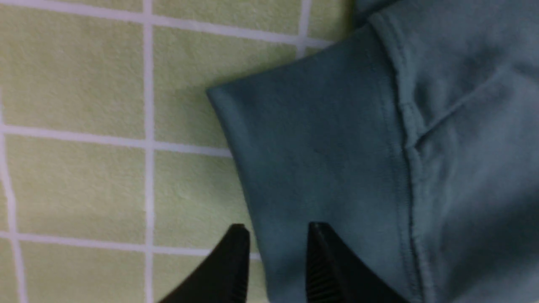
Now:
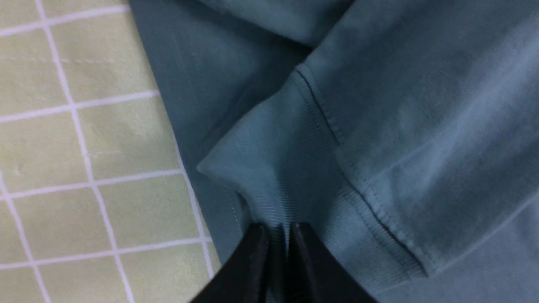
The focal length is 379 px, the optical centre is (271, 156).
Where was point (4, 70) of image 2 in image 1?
out of view
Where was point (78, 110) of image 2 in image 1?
out of view
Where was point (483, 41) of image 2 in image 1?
out of view
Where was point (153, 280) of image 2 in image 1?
out of view
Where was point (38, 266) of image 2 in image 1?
out of view
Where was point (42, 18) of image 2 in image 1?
out of view
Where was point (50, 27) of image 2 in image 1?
out of view
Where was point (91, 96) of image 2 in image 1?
out of view
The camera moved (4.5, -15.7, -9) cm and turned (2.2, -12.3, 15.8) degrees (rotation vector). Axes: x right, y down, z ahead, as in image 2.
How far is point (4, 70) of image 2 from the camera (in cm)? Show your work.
In image 1: out of view, so can't triangulate
Depth ≈ 17.8 cm
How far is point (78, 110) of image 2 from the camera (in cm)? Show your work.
In image 1: out of view, so can't triangulate
Depth ≈ 18.0 cm
